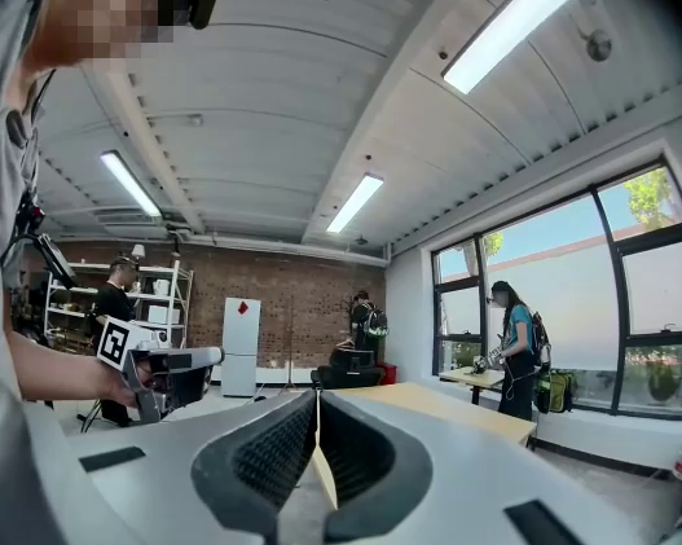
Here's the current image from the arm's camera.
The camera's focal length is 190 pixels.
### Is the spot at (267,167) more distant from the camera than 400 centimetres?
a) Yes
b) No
b

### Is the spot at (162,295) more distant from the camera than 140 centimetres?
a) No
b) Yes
b

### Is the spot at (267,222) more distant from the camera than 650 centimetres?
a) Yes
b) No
b

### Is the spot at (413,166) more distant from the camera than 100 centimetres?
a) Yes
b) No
a

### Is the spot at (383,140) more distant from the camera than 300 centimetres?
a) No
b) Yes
a

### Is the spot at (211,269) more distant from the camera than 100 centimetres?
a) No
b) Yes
b

